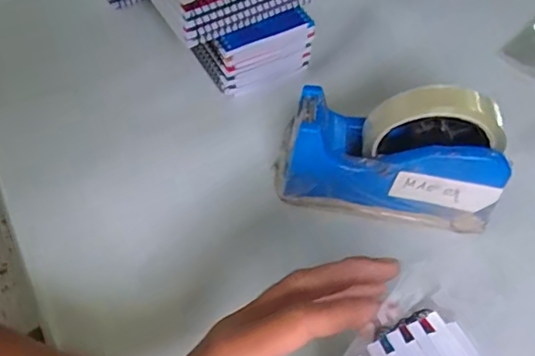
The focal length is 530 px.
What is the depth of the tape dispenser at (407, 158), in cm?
39.5
